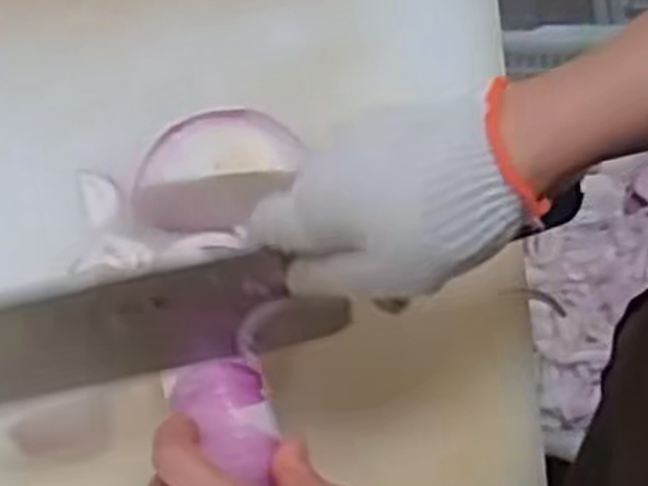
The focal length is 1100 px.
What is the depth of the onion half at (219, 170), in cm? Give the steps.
Opposite edges: (138, 167), (300, 167)
Actual size ≈ 8.8 cm
Size in the image = 300 − 138 = 162 px
Depth = focal length × actual size ÷ size in the image = 1100 × 8.8 ÷ 162 = 59.8 cm
